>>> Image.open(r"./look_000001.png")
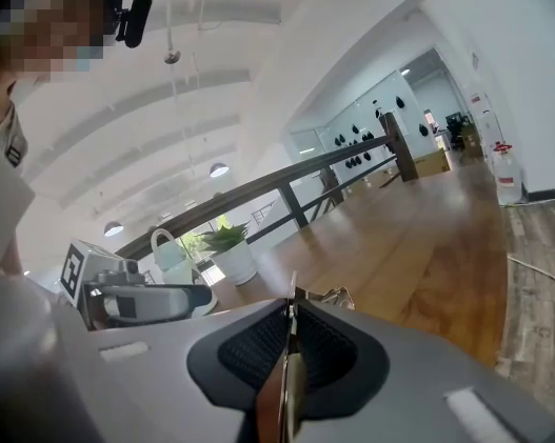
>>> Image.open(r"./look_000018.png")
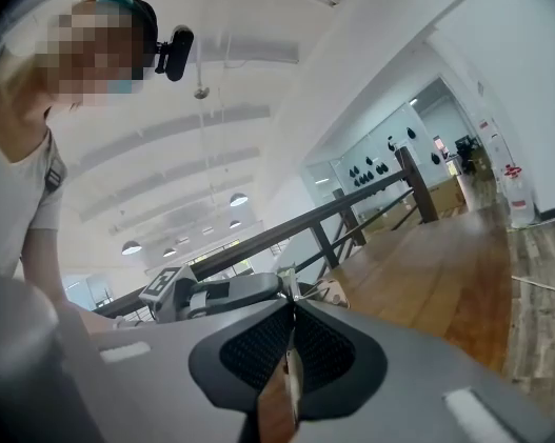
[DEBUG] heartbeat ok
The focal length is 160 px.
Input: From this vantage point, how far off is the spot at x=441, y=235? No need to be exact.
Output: 0.4 m.
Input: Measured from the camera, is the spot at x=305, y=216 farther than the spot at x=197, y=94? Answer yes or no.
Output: No.
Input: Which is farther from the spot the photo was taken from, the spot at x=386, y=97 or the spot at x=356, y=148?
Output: The spot at x=356, y=148.
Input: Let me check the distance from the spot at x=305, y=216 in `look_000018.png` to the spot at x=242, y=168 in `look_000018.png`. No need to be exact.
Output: 4.9 m.
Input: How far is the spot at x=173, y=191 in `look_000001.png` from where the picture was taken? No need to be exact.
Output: 5.3 m.
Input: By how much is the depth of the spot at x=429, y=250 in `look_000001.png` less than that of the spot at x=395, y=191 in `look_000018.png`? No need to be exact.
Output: 3.1 m.
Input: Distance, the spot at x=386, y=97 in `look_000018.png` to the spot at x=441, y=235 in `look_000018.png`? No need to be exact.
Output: 3.9 m.
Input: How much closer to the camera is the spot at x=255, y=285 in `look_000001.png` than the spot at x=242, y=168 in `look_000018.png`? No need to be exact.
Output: 4.8 m.
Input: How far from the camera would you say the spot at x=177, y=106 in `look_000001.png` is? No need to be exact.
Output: 2.7 m.
